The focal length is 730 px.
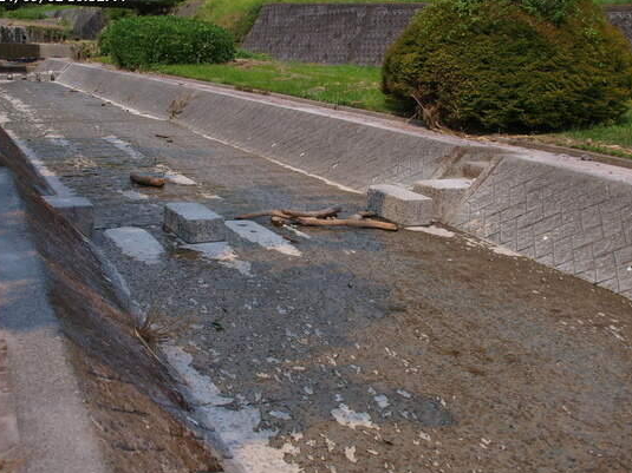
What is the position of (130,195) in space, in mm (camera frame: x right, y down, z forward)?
(-2277, -508, 8999)

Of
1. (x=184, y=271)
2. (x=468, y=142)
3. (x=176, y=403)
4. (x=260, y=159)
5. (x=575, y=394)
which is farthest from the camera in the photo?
(x=260, y=159)

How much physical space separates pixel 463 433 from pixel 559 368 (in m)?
1.18

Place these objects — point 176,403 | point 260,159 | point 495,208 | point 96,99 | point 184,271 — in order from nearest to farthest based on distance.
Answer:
1. point 176,403
2. point 184,271
3. point 495,208
4. point 260,159
5. point 96,99

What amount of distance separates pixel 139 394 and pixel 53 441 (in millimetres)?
695

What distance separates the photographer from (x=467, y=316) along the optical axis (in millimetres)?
5374

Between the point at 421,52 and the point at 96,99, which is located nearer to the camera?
the point at 421,52

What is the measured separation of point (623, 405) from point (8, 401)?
334 centimetres

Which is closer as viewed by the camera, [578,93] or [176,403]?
[176,403]

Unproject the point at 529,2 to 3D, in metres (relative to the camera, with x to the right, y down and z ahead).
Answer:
(3.26, -3.57, 11.11)

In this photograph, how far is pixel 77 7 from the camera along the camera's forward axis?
71.2m

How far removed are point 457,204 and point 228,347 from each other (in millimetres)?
4404

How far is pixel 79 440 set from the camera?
223 cm

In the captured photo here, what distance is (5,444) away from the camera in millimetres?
2196

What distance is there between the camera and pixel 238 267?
6145 millimetres

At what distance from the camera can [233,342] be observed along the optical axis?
4618 mm

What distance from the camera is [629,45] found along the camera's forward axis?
11.6 m

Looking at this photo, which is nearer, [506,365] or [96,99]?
[506,365]

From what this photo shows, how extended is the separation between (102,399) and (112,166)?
891 cm

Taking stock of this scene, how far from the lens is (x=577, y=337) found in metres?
5.12

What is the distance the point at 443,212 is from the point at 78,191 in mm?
4490

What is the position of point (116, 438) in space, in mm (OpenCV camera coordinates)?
(-645, 653, 2373)

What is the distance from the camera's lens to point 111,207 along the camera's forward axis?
8258 millimetres
